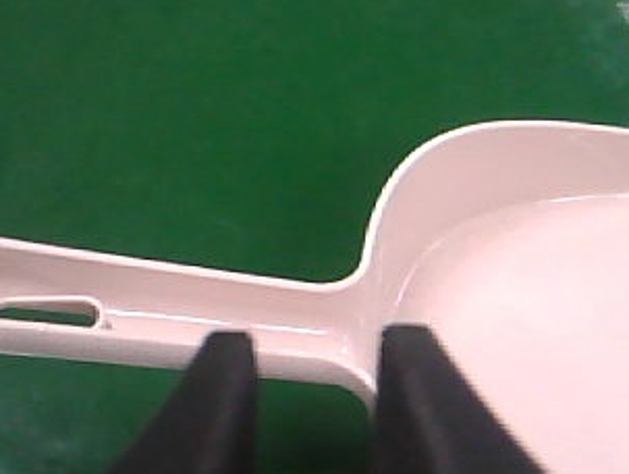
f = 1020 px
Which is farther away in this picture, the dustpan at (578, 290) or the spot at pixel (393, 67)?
the spot at pixel (393, 67)
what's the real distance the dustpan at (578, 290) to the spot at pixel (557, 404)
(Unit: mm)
53 millimetres
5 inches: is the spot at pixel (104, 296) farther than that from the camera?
yes
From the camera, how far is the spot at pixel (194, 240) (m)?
0.407 metres
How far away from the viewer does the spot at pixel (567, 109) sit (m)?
0.464 metres
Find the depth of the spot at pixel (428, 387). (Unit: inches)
4.0 inches
